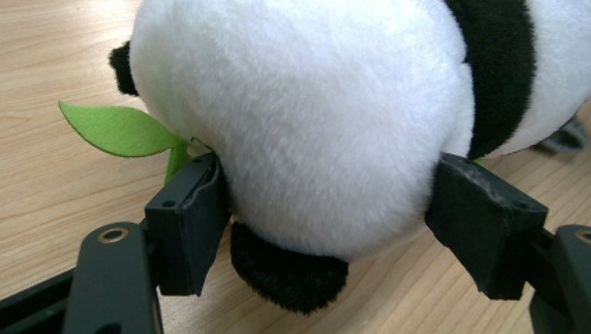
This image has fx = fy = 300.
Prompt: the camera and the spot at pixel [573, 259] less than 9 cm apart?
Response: yes

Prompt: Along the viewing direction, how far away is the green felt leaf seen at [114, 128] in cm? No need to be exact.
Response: about 17 cm

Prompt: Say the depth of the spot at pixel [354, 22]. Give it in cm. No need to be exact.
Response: about 9 cm

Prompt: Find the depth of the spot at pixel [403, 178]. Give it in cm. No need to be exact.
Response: about 8 cm

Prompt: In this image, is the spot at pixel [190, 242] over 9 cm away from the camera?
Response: no

